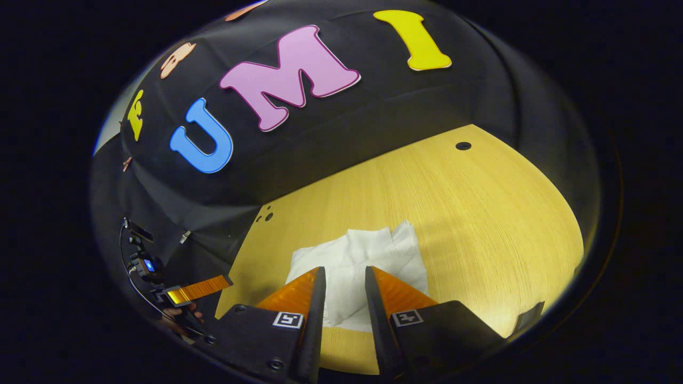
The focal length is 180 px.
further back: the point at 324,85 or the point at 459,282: The point at 324,85
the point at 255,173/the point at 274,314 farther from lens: The point at 255,173
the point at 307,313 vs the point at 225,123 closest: The point at 307,313
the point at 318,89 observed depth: 0.428 metres
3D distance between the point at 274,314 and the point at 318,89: 0.574 metres
